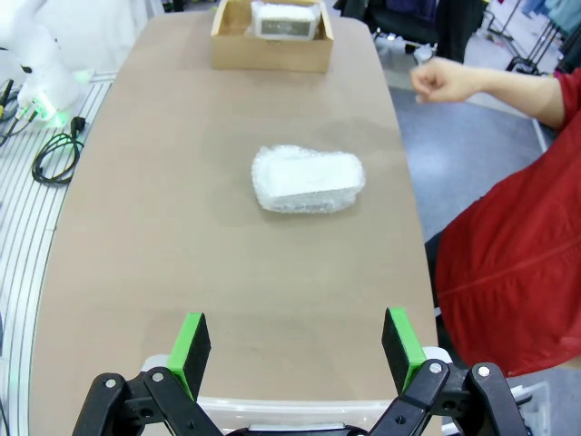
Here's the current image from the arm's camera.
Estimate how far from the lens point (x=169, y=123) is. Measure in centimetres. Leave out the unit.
55.9

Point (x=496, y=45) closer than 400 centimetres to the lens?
Yes

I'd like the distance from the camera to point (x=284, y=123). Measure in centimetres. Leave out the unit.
58.1

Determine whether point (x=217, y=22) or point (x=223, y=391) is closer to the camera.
point (x=223, y=391)

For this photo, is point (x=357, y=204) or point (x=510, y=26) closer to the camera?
point (x=357, y=204)

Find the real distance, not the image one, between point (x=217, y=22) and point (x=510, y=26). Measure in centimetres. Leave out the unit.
415.1

